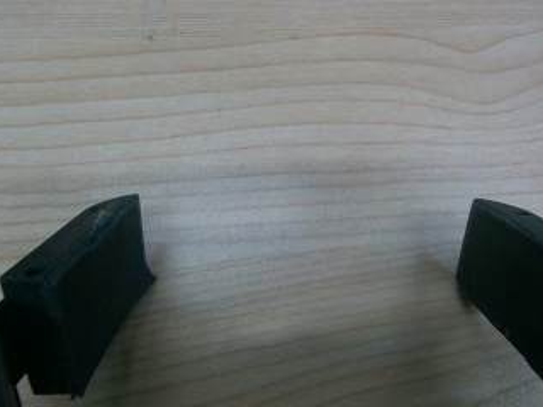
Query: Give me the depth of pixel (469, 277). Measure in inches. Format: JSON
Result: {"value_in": 3.5}
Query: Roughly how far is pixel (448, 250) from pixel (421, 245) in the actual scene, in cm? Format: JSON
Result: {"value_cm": 0.7}
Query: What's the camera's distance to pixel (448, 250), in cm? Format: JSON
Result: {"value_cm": 10.2}
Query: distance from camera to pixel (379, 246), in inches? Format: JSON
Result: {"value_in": 4.0}
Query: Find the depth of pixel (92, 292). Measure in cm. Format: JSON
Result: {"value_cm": 6.1}
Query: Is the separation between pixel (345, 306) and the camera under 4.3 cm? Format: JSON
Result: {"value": false}
